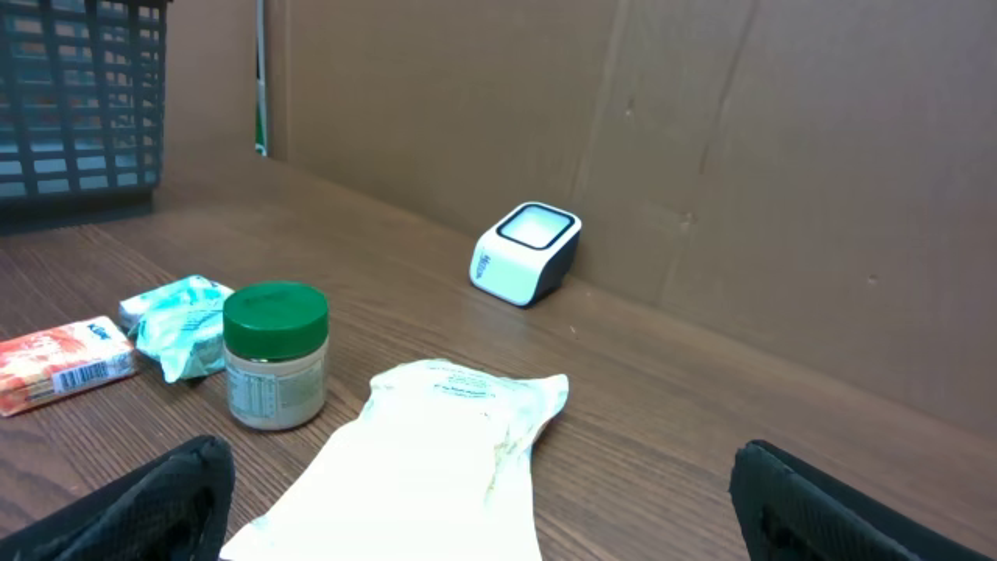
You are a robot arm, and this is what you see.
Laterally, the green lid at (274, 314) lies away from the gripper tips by 143 millimetres to the left.
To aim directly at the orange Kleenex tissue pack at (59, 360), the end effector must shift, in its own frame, down.
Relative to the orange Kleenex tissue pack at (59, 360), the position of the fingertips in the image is lower.
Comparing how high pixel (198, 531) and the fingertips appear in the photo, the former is lower.
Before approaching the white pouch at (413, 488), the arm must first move 48 millimetres to the left and 162 millimetres down.
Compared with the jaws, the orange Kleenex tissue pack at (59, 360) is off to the left.
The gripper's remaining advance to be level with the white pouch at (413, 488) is 144 millimetres.
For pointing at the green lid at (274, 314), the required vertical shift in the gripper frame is down.
